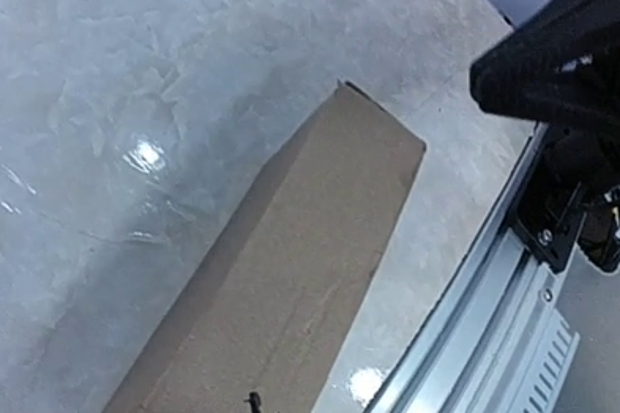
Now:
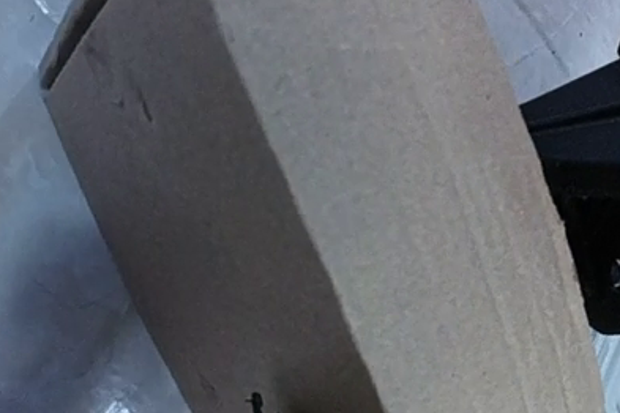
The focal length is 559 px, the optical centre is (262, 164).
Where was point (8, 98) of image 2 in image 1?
out of view
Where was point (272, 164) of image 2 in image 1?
moved
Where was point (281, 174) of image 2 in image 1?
moved
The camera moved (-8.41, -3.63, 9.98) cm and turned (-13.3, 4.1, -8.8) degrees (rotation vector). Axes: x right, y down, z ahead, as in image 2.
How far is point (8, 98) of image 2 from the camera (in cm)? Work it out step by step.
In image 1: out of view, so can't triangulate
Depth ≈ 13.4 cm
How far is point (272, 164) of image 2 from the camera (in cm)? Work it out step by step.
In image 1: it moved, so can't triangulate
Depth ≈ 6.8 cm
